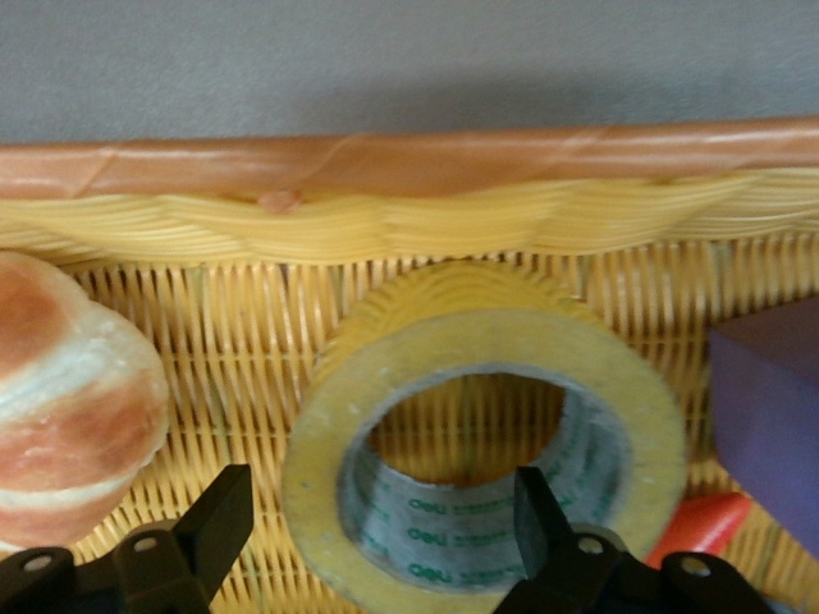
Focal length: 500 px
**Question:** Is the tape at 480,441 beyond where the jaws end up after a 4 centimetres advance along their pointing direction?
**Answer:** No

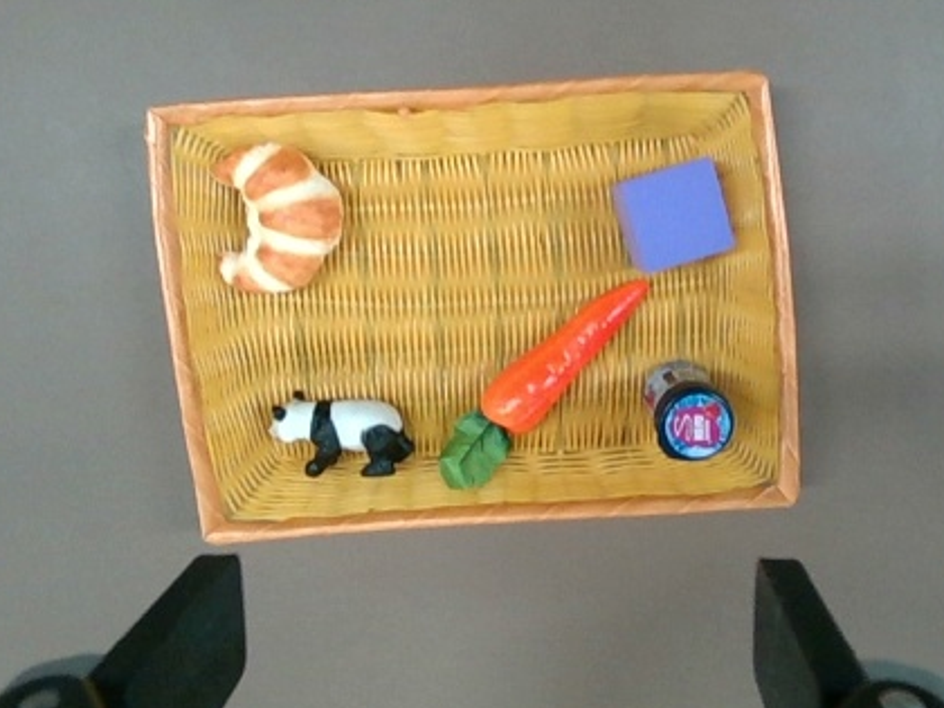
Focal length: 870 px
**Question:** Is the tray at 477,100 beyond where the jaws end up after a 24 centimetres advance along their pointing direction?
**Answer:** Yes

